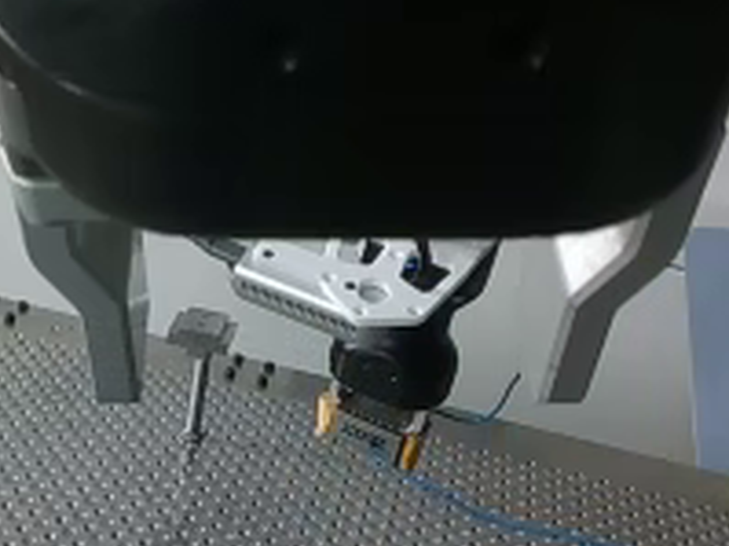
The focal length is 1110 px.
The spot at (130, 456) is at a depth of 83 cm.
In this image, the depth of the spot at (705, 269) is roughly 133 cm.
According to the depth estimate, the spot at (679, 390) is 147 cm from the camera.
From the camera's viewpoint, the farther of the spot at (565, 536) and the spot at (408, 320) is the spot at (565, 536).
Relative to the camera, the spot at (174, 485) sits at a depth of 81 cm.
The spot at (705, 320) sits 125 cm from the camera.
